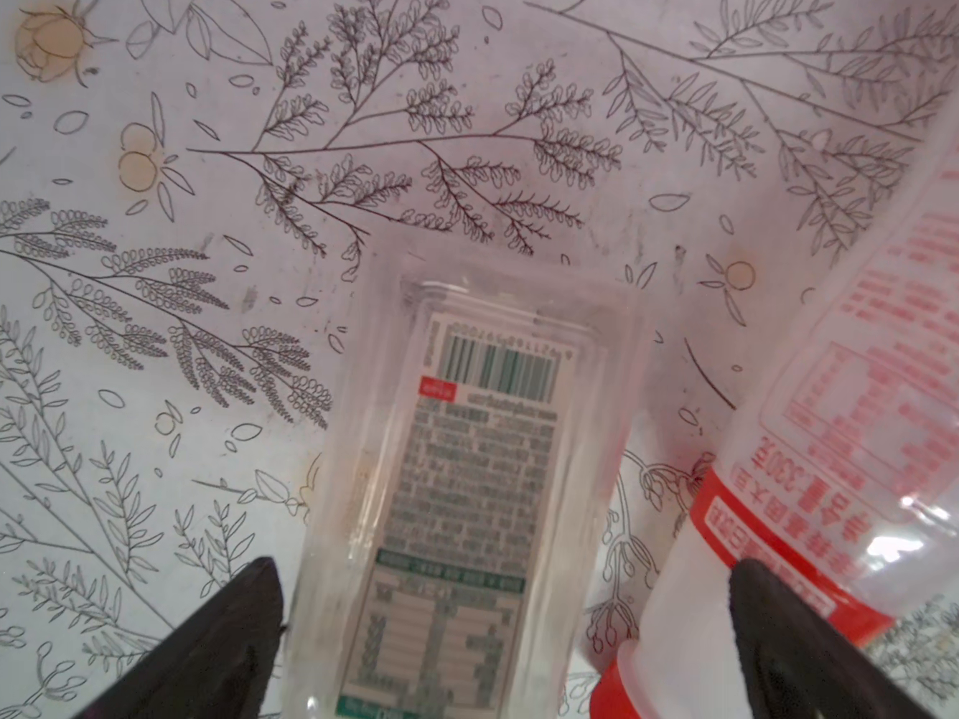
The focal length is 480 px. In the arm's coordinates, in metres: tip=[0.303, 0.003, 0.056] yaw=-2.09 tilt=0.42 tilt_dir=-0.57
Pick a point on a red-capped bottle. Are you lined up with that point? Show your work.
Red-capped bottle: at (958, 305)
Where the gripper would land: (505, 590)
Gap right in the picture ≈ 0.087 m
Gap up in the picture ≈ 0.052 m
Picture right, in the arm's axes = (cos(yaw), sin(yaw)) = (cos(-2.09), sin(-2.09)) = (-0.496, -0.868)
Picture up, in the arm's axes = (-sin(yaw), cos(yaw)) = (0.868, -0.496)
Move = gap right · picture right + gap up · picture up = 0.087 · (-0.496, -0.868) + 0.052 · (0.868, -0.496) = (0.002, -0.101) m
New position = tip + move = (0.303, 0.003) + (0.002, -0.101) = (0.305, -0.098) m
Length of the move = √(0.002² + (-0.101)²) = 0.101 m
Lined up (within 0.02 m)? 0.101 ≥ 0.02, so no
